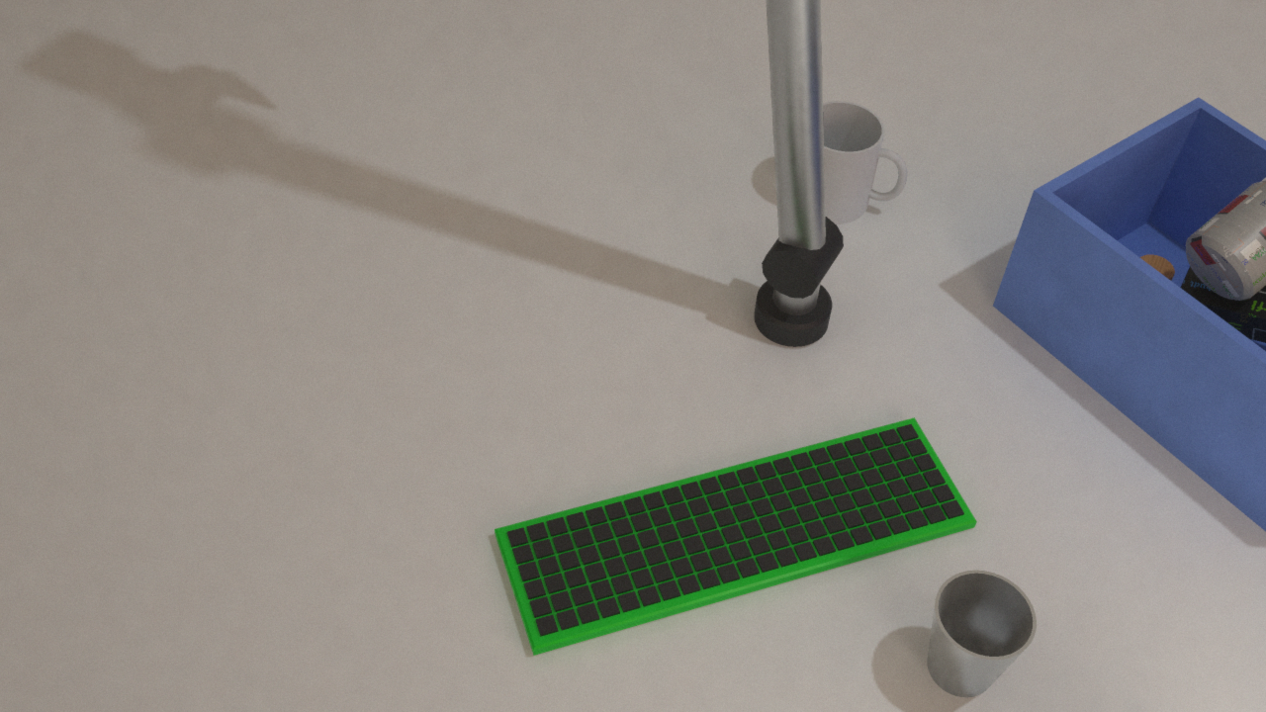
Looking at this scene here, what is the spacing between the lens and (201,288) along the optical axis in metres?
1.413

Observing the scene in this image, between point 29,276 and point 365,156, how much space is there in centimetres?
39.3

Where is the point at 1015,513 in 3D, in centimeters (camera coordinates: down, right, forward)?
(15.1, 36.7, 125.7)

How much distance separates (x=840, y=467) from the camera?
4.151 feet

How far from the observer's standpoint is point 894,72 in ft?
5.564

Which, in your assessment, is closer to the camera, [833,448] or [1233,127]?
[833,448]

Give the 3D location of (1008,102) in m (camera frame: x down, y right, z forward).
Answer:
(-0.322, 0.476, 1.663)

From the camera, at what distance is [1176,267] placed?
1.476m

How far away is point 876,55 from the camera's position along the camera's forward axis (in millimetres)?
1718

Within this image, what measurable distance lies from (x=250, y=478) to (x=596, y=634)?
1.223 ft

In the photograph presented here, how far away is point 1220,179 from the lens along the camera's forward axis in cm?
141.7

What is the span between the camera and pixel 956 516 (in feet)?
4.052

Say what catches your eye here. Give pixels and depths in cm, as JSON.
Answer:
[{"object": "cup", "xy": [979, 628], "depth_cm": 114.8}, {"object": "keyboard", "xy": [727, 533], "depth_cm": 121.2}]

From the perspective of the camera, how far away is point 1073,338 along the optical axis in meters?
1.351

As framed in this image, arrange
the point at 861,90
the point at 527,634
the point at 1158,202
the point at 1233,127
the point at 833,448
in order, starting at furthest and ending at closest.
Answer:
the point at 861,90
the point at 1158,202
the point at 1233,127
the point at 833,448
the point at 527,634

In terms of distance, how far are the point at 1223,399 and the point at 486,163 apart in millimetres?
843

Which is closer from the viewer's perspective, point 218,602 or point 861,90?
point 218,602

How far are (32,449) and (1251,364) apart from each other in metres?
1.144
